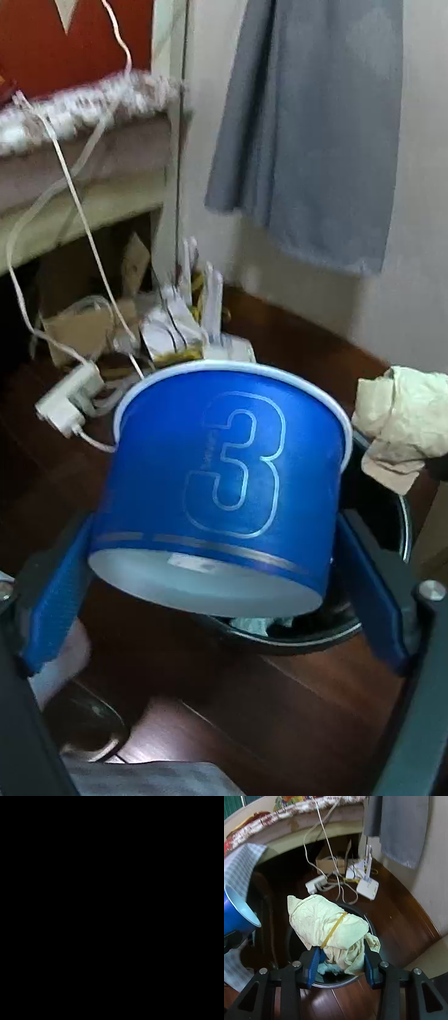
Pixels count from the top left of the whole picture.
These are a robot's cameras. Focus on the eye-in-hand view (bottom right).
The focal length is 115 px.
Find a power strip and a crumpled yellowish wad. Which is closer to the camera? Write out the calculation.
Power strip: pixel (315, 883), depth ~ 66.2 cm
Crumpled yellowish wad: pixel (327, 927), depth ~ 9.5 cm
Depths: 9.5 < 66.2
Closer to the camera: crumpled yellowish wad
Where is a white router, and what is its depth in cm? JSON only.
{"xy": [367, 888], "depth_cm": 63.2}
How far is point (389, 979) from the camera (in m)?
0.057
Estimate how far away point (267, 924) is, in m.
0.492
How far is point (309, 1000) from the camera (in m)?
0.380
